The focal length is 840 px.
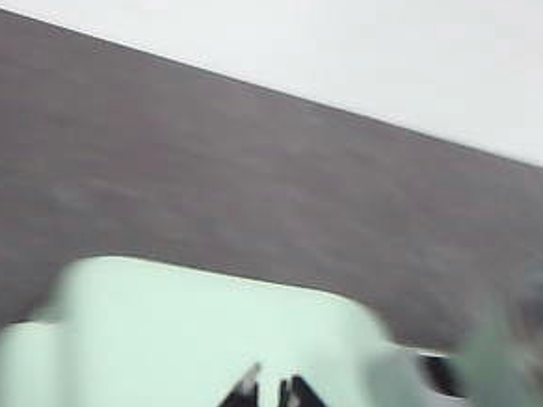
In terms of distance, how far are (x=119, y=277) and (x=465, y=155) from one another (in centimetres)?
59.3

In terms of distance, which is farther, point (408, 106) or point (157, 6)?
point (408, 106)

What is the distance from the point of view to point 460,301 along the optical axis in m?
0.653

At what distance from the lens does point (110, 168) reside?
1.908 ft

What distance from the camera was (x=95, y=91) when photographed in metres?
0.649

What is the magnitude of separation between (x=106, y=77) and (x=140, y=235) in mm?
188

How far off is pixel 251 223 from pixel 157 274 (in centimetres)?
23.4

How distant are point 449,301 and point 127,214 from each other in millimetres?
259

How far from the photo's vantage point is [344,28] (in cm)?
77.1

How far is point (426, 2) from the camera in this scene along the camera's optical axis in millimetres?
774

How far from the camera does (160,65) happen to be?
731 millimetres

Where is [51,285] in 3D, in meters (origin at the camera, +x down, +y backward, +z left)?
(0.046, -0.470, 0.122)

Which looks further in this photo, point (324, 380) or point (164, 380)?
point (324, 380)

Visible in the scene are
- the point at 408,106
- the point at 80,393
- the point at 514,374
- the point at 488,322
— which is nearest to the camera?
the point at 80,393

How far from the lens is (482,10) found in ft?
2.605

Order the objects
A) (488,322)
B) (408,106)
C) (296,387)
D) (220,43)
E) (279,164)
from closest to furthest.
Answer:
(296,387) < (488,322) < (279,164) < (220,43) < (408,106)

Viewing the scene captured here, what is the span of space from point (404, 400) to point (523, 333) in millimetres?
64

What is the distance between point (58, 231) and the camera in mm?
508

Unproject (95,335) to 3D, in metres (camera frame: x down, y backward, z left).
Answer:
(0.052, -0.334, 0.070)

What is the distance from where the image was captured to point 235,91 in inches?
29.77

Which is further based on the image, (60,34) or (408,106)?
(408,106)

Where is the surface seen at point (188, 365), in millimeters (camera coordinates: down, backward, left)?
(66, -343, 34)

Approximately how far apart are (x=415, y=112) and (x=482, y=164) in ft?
0.312
